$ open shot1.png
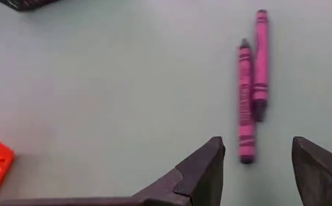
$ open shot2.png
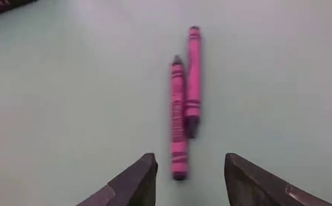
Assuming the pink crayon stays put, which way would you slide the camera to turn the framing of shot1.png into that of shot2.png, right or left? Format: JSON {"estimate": "right"}
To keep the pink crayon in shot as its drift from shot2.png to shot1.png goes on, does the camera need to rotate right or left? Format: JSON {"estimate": "right"}
